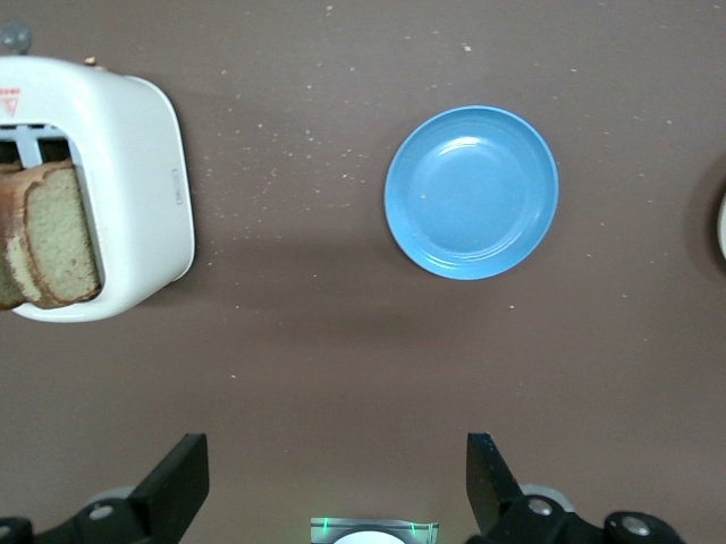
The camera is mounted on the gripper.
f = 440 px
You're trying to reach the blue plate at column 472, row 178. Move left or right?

Right!

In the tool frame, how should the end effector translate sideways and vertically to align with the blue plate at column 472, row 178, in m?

Shift 0.133 m to the right and 0.146 m up.

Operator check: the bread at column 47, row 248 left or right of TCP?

Going by the photo, left.

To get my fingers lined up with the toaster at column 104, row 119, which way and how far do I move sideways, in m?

Looks like 0.203 m to the left.

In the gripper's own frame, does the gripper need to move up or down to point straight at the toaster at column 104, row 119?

In gripper coordinates, the vertical direction toward the toaster at column 104, row 119 is up.

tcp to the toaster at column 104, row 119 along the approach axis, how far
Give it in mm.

Roughly 205 mm ahead of the tips.

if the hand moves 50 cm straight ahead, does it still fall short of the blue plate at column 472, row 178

Nope.

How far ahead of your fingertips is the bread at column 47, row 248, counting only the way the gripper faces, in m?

Close to 0.163 m.

